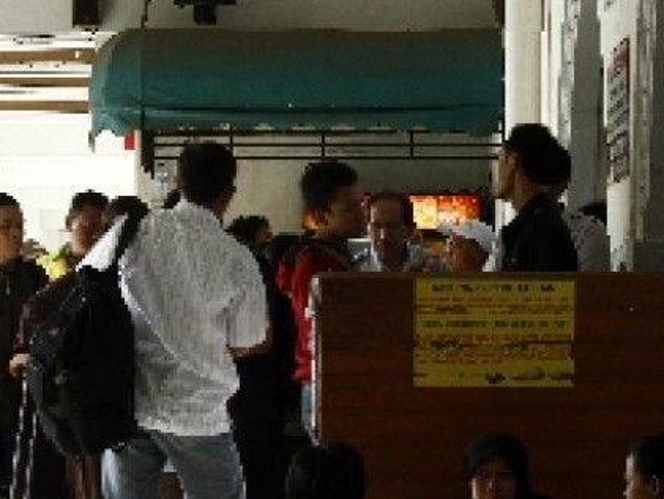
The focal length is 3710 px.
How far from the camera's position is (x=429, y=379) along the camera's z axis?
1030cm

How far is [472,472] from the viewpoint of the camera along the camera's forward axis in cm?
986

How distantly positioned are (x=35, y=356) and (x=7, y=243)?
3.52m

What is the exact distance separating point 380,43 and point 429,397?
12.0 m

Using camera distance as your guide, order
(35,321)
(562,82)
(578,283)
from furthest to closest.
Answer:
1. (562,82)
2. (35,321)
3. (578,283)

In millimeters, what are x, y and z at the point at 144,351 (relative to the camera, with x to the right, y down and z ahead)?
(-529, 287, 10471)

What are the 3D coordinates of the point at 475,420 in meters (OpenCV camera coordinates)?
(0.40, 0.47, 10.27)

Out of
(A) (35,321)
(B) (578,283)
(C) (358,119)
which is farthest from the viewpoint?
(C) (358,119)

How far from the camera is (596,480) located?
10.3 meters

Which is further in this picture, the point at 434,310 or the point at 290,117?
the point at 290,117

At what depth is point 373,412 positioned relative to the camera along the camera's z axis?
33.8ft

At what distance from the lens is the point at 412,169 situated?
995 inches

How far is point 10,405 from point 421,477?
367cm

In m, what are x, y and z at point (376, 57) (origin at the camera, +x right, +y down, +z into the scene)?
(0.26, -1.14, 22.05)

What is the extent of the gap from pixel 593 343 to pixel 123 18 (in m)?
14.5

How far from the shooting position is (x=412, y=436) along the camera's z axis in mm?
10300

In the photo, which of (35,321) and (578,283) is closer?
(578,283)

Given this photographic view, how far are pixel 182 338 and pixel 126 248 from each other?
0.33 meters

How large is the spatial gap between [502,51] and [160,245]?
11.8 meters

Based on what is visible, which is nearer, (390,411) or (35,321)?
(390,411)

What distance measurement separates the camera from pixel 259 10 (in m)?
24.6

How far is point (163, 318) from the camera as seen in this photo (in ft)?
34.1

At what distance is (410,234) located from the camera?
13.2m
